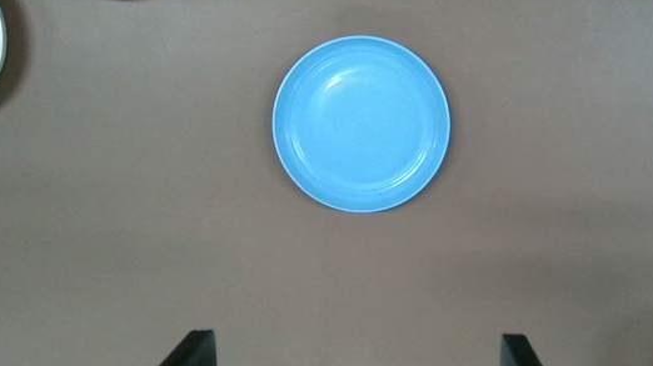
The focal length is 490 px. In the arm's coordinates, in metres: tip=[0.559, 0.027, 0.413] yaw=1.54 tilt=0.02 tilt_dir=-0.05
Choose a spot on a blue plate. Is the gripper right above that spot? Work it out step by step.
Blue plate: at (362, 114)
Going straight down, the gripper lands at: (382, 171)
Offset right in the image ~ -0.022 m
Offset up in the image ~ 0.067 m
Image right, in the arm's axes = (cos(yaw), sin(yaw)) = (cos(1.54), sin(1.54)) = (0.031, 1.000)
Image up, in the arm's axes = (-sin(yaw), cos(yaw)) = (-1.000, 0.031)
Move = offset right * image right + offset up * image up = -0.022 * (0.031, 1.000) + 0.067 * (-1.000, 0.031) = (-0.068, -0.020) m
New position = tip + move = (0.559, 0.027) + (-0.068, -0.020) = (0.491, 0.007) m
Length of the move = sqrt((-0.068)**2 + (-0.020)**2) = 0.071 m
Lined up (within 0.02 m)? 0.071 >= 0.02, so no
